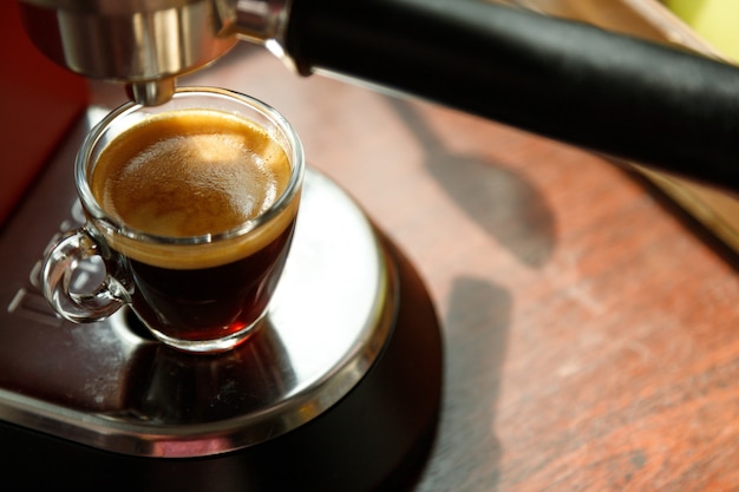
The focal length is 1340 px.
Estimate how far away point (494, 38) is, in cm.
29.2
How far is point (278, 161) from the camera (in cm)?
36.9
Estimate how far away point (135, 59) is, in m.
0.30
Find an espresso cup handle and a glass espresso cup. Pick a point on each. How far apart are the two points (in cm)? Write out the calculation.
Espresso cup handle: pixel (65, 276), depth ≈ 36.0 cm
Glass espresso cup: pixel (182, 217), depth ≈ 35.5 cm
Offset in the image plane ≈ 3.6 cm
Depth offset = 36.0 − 35.5 = 0.5 cm
Distance = √(offset in the image plane² + depth offset²) = √(3.6² + 0.5²) = 3.6 cm
